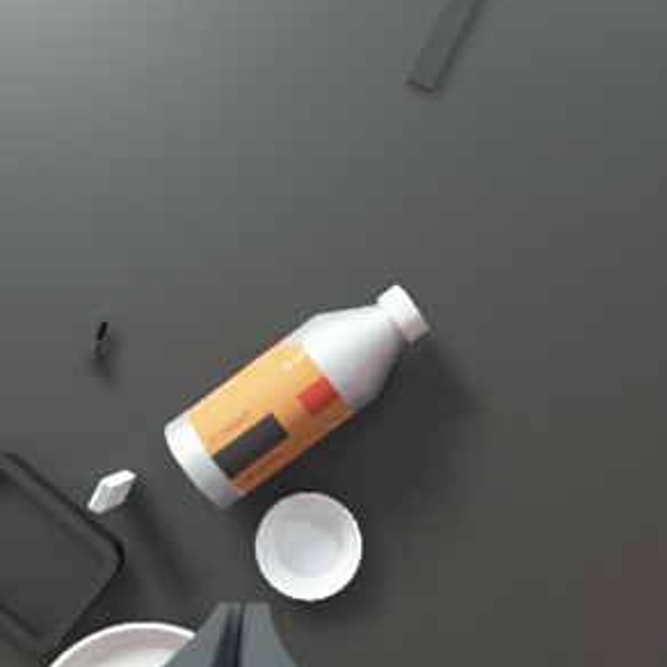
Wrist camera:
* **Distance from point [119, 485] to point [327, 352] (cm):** 13.8 centimeters
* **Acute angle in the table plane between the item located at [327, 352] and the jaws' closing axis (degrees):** 36°
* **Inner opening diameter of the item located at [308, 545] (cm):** 5.7 centimeters
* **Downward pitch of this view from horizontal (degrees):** 87°
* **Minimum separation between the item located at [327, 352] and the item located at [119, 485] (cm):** 3.7 centimeters
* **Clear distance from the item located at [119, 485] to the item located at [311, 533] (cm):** 7.9 centimeters
